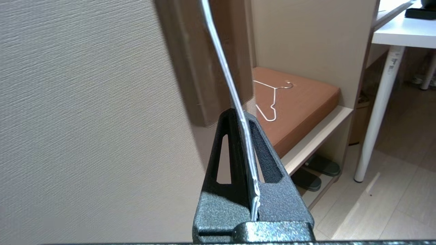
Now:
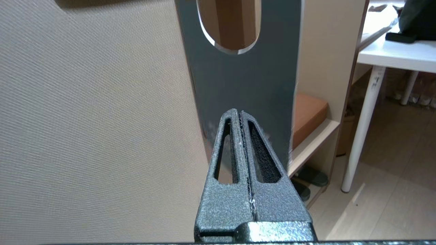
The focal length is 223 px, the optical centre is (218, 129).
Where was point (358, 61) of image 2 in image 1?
[373, 42]
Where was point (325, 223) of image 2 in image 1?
[337, 213]
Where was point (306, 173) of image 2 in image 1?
[316, 162]
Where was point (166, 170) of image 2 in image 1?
[150, 161]
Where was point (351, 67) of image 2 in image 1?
[365, 50]
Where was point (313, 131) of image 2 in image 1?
[323, 119]
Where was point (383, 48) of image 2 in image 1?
[402, 26]
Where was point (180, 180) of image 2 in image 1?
[167, 171]
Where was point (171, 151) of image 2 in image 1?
[154, 140]
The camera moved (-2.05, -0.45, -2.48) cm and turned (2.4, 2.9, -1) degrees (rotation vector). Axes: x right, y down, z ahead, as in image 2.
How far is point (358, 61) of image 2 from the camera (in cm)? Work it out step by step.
Same point in image 1: (373, 42)
Lens distortion: small
Without the rotation = (373, 42) rotated by (-2.4, -2.9, 1) degrees = (356, 58)
Parallax in y = 58 - 61 = -3 px, too small to triangulate
Depth by eye ≈ 76.6 cm
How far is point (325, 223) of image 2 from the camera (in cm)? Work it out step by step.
Same point in image 1: (337, 213)
Lens distortion: small
Without the rotation = (337, 213) rotated by (-2.4, -2.9, 1) degrees = (323, 224)
Parallax in x = 323 - 325 = -2 px, too small to triangulate
Depth by eye ≈ 102.9 cm
